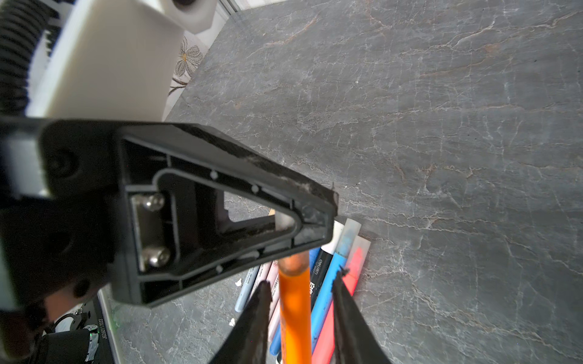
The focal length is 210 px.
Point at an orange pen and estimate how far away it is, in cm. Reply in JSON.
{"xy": [295, 312], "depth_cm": 9.1}
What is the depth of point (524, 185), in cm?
16.9
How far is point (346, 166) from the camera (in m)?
0.254
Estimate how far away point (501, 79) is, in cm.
20.5
